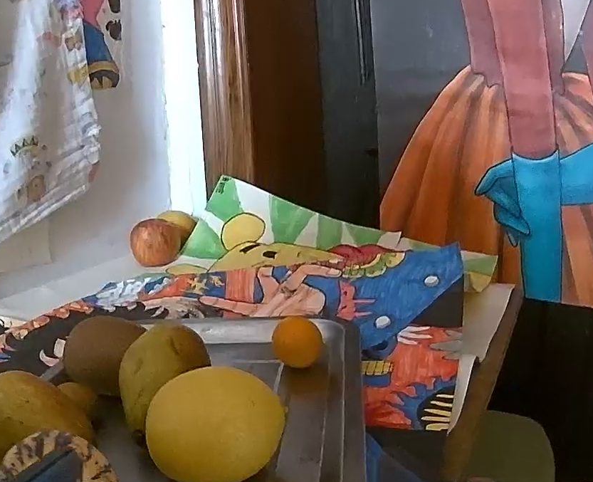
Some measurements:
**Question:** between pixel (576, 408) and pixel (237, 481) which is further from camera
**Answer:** pixel (576, 408)

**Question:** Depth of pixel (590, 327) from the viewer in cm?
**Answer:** roughly 74 centimetres

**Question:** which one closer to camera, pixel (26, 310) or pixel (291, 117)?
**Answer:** pixel (26, 310)

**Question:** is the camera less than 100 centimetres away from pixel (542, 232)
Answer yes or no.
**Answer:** yes

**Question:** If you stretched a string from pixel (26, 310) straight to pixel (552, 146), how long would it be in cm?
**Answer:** roughly 73 centimetres

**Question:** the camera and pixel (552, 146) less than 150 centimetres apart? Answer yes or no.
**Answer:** yes

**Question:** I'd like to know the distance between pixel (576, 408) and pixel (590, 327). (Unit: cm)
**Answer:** roughly 14 centimetres

